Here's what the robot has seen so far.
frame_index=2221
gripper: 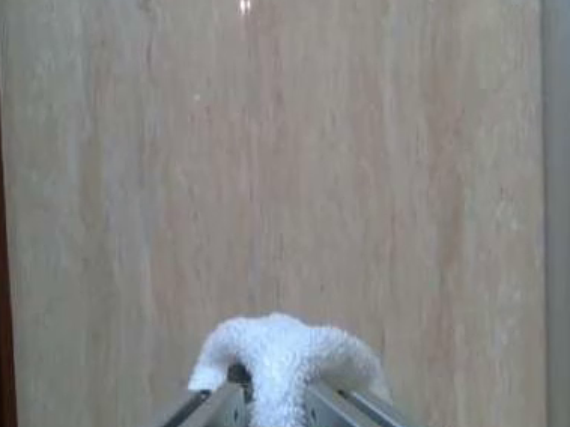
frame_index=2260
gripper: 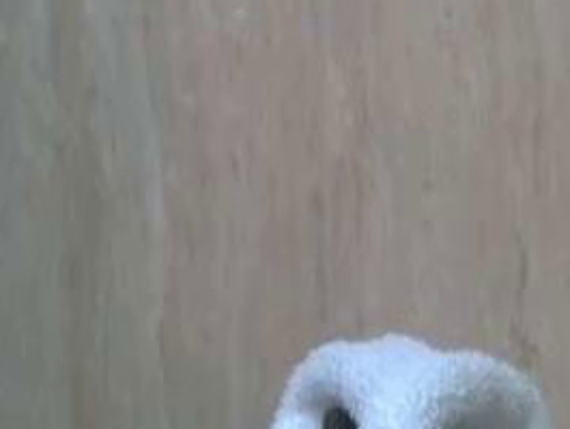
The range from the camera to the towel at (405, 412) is 6.6 inches.
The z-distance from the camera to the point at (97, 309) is 17.5 inches.
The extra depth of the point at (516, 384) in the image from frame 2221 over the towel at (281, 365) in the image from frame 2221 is 11.4 inches.
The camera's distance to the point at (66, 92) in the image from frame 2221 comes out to 17.8 inches.
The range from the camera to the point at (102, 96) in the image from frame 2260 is 17.2 inches.
